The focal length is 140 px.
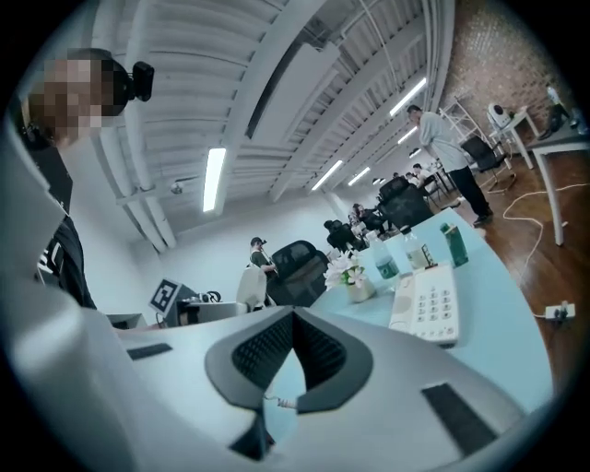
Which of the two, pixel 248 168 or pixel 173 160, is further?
pixel 248 168

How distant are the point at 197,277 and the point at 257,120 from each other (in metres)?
2.521

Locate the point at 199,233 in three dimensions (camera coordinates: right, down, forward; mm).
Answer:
(-1760, -4, 2249)

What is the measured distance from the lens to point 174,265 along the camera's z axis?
185.1 cm

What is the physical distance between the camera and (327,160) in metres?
3.440

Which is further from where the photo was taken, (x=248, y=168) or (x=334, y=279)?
(x=248, y=168)

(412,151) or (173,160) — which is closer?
(173,160)

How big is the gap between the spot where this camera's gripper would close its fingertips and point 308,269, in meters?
0.763

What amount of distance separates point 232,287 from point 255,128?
2467 mm

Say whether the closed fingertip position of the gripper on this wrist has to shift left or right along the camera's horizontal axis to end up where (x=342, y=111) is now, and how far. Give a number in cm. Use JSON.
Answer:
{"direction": "right", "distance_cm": 78.7}

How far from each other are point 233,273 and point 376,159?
5041mm

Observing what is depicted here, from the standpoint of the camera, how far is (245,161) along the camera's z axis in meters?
2.168

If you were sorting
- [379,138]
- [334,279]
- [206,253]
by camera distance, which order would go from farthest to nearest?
[379,138], [206,253], [334,279]

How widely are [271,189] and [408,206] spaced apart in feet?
9.290

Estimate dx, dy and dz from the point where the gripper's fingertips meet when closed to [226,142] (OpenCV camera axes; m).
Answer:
(-0.897, -1.242, 1.400)

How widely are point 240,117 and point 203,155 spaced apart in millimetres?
799

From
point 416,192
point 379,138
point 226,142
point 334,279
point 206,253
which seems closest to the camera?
point 334,279

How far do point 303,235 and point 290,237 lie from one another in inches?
13.58

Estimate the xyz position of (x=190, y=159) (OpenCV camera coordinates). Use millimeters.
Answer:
(-1462, -1039, 1518)

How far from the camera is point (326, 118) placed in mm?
2017

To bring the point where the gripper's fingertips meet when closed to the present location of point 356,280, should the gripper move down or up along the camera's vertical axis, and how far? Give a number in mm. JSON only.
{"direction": "down", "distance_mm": 121}

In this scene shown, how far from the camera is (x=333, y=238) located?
8.681ft

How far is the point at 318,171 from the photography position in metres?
3.628

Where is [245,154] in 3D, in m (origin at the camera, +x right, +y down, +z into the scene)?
(-0.830, -1.315, 2.046)

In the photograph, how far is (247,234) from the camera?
2668 mm

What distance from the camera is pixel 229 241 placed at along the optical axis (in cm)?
245.7

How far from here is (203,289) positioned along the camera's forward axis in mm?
1949
